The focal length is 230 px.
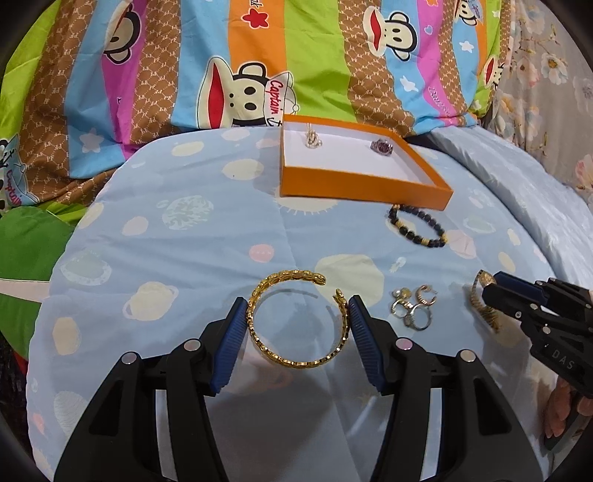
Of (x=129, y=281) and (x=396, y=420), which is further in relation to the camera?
(x=129, y=281)

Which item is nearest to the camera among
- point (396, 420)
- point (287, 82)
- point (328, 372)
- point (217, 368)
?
point (396, 420)

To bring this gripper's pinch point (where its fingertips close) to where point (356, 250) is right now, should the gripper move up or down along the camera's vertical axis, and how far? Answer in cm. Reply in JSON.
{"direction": "up", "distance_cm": 2.7}

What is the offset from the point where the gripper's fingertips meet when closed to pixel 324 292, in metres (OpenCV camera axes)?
(0.020, 0.001, 0.025)

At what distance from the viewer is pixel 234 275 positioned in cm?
15.7

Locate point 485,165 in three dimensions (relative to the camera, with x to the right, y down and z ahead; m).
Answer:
(0.402, -0.159, 0.339)

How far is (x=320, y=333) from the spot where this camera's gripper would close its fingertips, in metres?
0.028

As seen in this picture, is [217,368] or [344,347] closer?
[217,368]

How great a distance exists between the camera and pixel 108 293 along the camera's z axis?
12.9 centimetres

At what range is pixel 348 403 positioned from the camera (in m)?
0.103

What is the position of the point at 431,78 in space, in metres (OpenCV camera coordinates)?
(0.432, -0.520, 0.493)

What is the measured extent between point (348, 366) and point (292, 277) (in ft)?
0.216

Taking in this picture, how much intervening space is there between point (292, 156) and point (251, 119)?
18.7cm

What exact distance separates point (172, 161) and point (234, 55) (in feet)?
0.928

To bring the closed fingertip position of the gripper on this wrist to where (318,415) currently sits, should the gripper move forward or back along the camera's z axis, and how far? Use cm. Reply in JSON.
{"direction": "back", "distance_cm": 3.2}

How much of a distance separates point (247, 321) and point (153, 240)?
0.390 ft

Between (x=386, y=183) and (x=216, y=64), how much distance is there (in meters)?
0.394

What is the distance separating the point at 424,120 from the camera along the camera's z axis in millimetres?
454

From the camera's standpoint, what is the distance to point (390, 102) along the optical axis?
446 millimetres

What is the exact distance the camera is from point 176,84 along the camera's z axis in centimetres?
35.3

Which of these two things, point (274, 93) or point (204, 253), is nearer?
point (204, 253)

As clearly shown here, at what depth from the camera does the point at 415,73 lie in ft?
1.560

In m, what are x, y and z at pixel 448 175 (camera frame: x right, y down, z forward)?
(0.272, -0.117, 0.331)

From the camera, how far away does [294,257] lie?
17.5 centimetres

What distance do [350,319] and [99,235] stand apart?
0.234m

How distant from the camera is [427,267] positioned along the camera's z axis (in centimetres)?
17.8

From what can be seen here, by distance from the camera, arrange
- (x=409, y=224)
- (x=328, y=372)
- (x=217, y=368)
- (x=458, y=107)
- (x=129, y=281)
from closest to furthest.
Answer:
(x=217, y=368) < (x=328, y=372) < (x=129, y=281) < (x=409, y=224) < (x=458, y=107)
